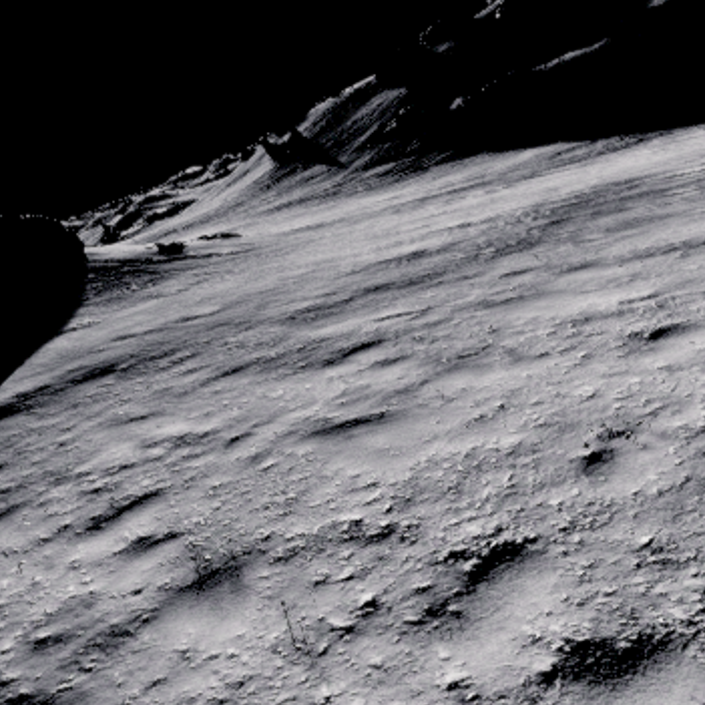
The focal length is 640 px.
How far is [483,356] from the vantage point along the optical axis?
7898mm

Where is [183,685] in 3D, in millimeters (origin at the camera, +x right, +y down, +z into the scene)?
(-1069, 2105, 3735)

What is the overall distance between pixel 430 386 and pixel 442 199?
80.4ft

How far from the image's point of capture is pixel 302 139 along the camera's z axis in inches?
3106

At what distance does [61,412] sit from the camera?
36.7ft

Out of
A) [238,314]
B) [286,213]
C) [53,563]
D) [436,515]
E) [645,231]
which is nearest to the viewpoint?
[436,515]

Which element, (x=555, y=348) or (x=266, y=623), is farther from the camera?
(x=555, y=348)

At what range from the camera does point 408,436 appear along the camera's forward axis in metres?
6.20

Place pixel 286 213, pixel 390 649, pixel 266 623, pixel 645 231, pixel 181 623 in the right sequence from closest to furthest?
pixel 390 649 → pixel 266 623 → pixel 181 623 → pixel 645 231 → pixel 286 213

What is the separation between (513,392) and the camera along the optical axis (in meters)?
6.56

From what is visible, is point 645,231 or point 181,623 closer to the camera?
point 181,623

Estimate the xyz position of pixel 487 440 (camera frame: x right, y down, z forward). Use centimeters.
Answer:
(118, 81, 566)

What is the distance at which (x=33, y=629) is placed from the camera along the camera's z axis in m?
4.85

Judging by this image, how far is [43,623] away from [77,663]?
84 cm

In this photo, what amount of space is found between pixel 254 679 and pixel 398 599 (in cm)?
104

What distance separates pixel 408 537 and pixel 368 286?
9793 millimetres

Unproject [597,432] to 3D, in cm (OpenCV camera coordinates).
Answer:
(199, 68, 527)

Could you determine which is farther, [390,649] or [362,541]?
[362,541]

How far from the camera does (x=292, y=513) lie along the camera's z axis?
543 centimetres

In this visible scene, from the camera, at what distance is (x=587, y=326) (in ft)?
25.9

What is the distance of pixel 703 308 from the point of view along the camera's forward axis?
7423mm

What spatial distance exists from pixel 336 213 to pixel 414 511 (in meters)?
34.9

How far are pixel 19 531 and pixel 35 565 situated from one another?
4.00 ft
